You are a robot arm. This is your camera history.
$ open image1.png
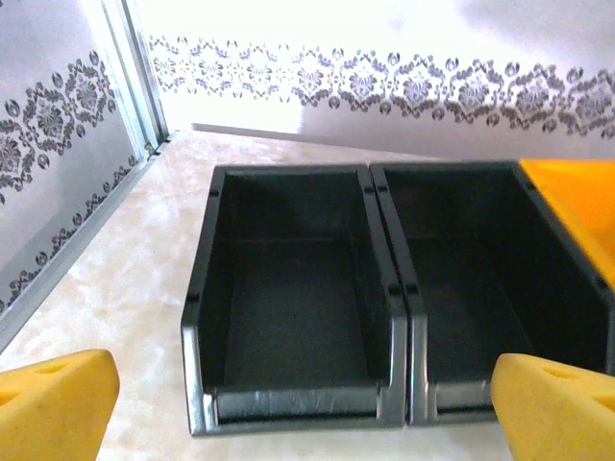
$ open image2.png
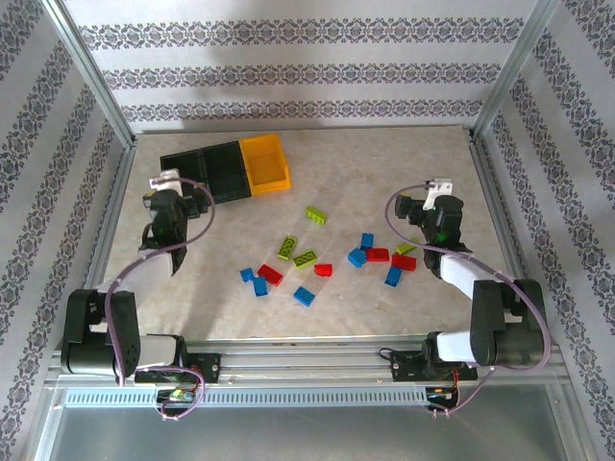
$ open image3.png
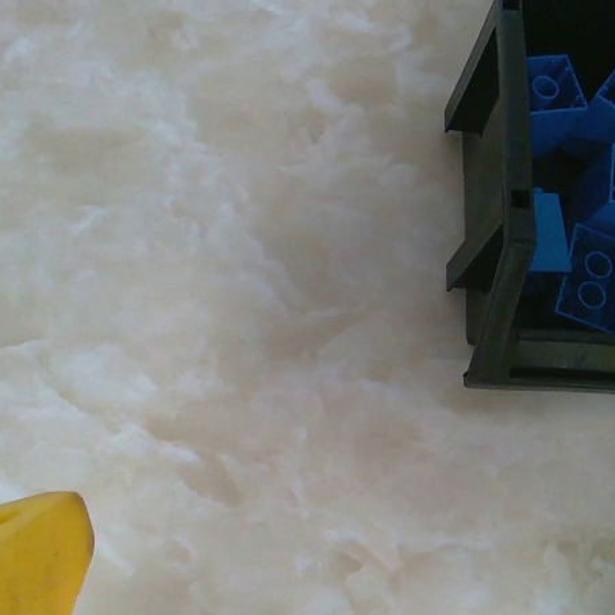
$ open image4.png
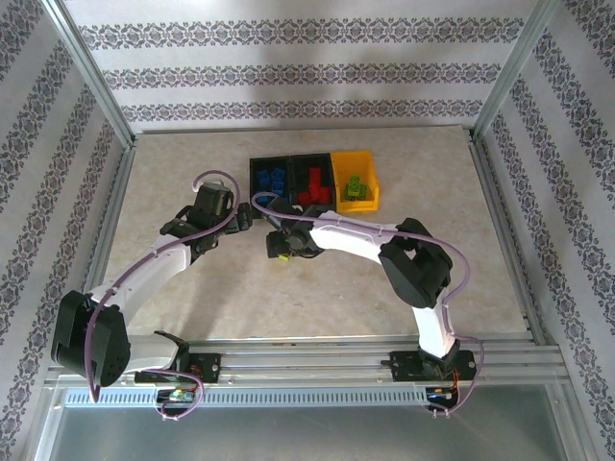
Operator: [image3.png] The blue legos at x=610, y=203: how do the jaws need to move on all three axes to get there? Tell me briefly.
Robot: 11.1 cm right, 2.0 cm up and 16.2 cm forward to reach the blue legos at x=610, y=203.
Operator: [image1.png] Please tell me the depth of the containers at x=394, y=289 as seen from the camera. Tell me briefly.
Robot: About 21.5 cm.
